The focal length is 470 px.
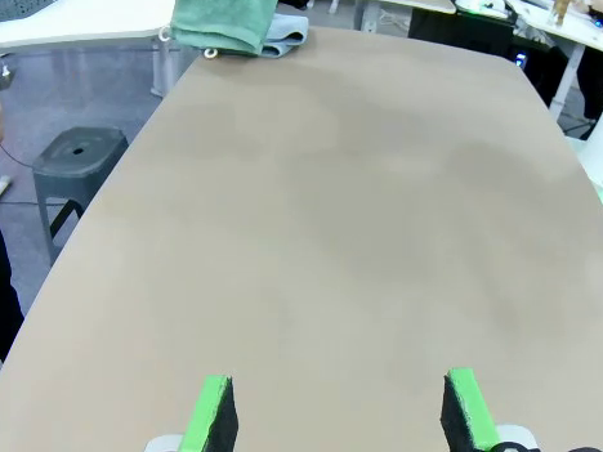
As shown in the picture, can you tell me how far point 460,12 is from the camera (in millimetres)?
1629

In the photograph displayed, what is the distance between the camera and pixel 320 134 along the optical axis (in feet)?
1.883

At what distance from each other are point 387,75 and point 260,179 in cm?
35.9

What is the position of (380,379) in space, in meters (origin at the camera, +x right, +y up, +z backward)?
(0.058, -0.112, -0.326)

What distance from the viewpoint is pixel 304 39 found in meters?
0.758

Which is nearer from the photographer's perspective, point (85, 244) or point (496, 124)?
point (85, 244)

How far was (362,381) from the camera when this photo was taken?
32.5cm

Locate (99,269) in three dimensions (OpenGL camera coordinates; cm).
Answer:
(-18.1, -3.6, -39.0)

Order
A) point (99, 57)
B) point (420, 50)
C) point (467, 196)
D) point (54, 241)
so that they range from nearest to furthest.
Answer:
point (467, 196) < point (420, 50) < point (54, 241) < point (99, 57)

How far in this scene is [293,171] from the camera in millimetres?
510

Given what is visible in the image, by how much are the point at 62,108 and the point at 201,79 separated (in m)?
2.174

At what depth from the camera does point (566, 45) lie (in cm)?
183.1

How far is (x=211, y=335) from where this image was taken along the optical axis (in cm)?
34.8

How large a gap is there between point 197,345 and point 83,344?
0.094 metres

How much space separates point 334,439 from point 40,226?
5.815 ft

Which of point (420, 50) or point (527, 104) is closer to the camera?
point (527, 104)

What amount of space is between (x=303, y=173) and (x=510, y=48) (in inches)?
68.40

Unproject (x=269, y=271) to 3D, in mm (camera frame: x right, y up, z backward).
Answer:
(-27, -38, -400)

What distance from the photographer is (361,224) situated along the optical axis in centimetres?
45.3

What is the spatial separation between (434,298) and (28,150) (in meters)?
2.316

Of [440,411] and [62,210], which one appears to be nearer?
[440,411]

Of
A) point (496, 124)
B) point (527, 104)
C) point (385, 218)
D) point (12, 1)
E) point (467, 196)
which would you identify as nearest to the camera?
point (385, 218)

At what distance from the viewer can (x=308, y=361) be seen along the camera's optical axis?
336mm
